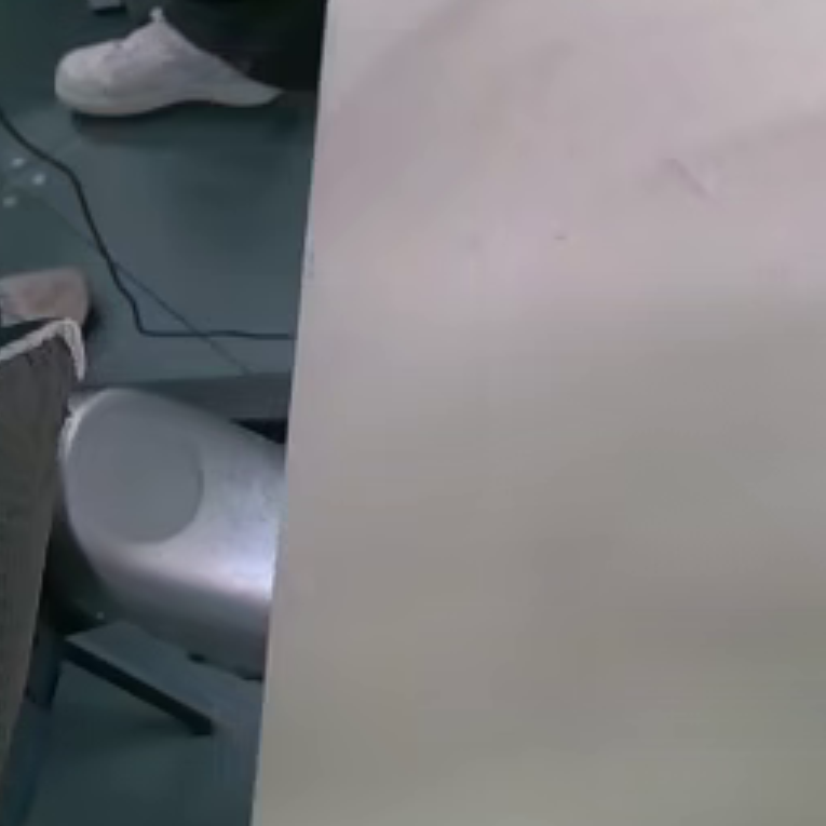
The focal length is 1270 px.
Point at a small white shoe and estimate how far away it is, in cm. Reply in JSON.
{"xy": [140, 72], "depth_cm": 143.4}
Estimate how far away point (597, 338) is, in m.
0.364
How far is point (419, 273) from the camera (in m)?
0.385
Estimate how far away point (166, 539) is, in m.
0.475
